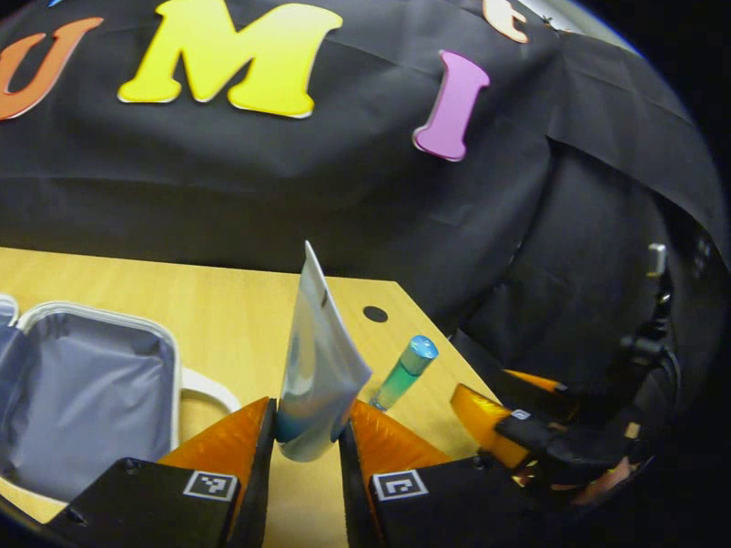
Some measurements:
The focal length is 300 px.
Question: Please tell me whether the point at (371, 470) or the pale wooden bench at (222, 309) is farther from the camera.
Answer: pale wooden bench at (222, 309)

Question: the depth at the white-and-blue squeeze tube at (318, 362) in inches? Digits only.
Answer: 3.5

Question: how far away is the point at (170, 116) from the camera in this shot
Give it in inches. Digits only.
Answer: 12.5

Question: What's the depth to the point at (531, 309) in inches? Digits only.
Answer: 28.7

